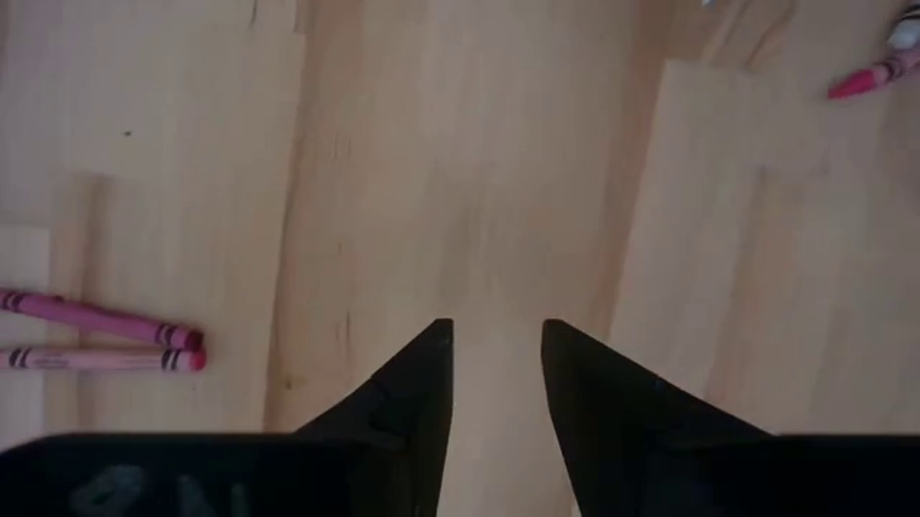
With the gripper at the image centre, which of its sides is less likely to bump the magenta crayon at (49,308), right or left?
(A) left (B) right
B

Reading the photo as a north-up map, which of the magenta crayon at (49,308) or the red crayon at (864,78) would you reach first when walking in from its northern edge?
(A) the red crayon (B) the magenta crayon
A

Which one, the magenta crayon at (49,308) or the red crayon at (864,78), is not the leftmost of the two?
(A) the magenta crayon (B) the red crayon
B

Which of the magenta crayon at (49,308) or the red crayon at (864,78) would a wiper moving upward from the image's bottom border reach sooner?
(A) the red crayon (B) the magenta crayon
B

